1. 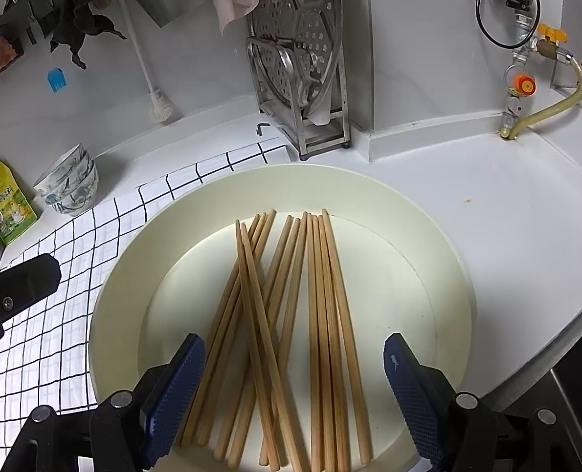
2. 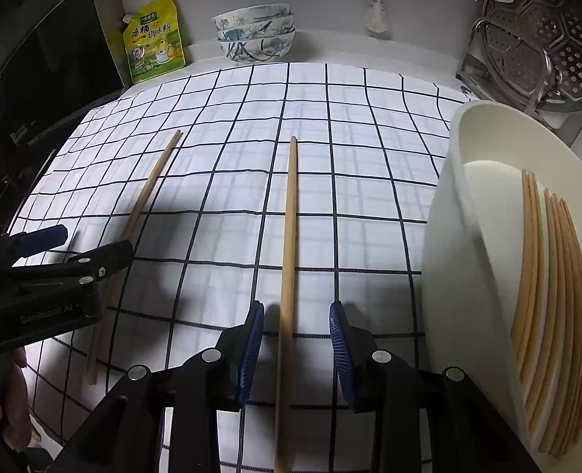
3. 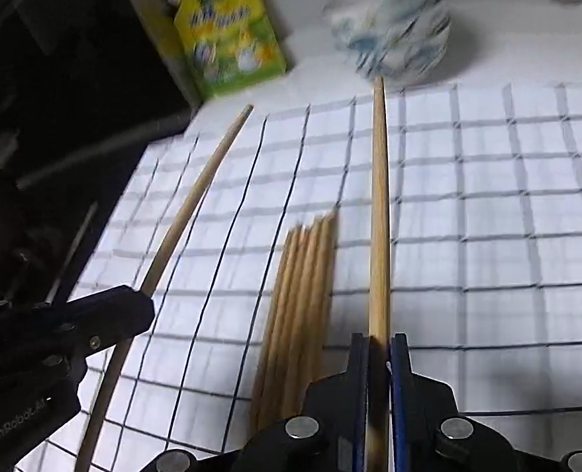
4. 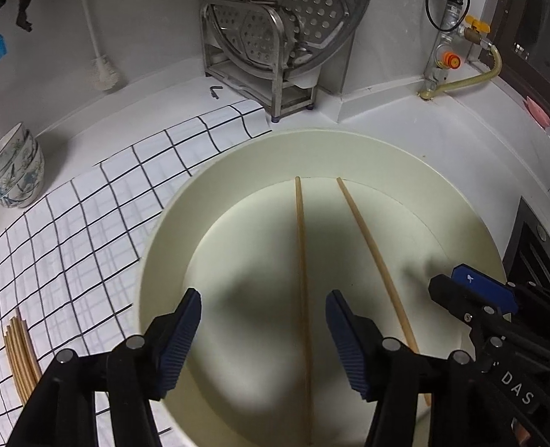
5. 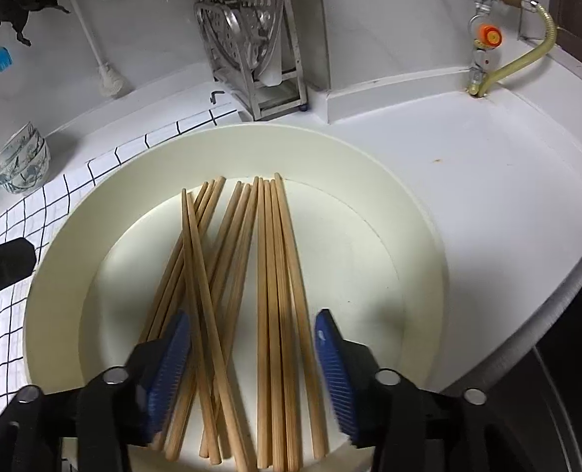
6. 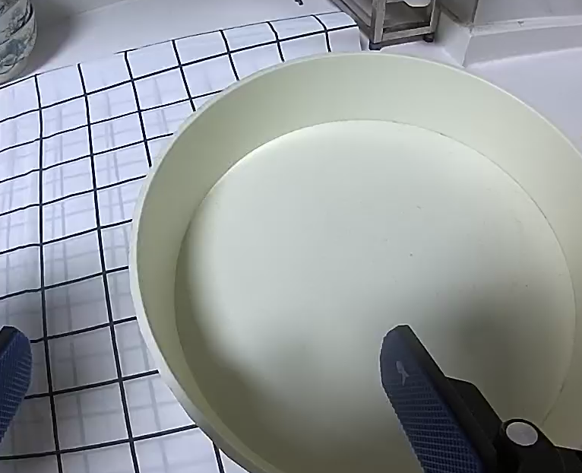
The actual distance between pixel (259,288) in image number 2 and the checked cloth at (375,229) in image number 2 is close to 8.3 cm.
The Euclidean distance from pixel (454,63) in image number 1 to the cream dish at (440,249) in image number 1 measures 32.4 cm.
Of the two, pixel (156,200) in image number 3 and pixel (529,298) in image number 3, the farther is pixel (156,200) in image number 3.
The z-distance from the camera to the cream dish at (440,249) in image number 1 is 21.1 cm.
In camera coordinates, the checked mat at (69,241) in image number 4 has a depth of 22.6 cm.
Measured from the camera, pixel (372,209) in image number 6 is 30.6 cm away.
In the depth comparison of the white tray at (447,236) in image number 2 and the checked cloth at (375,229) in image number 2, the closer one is the white tray.
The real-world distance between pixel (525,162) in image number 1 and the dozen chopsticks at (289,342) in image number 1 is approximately 47.5 cm.
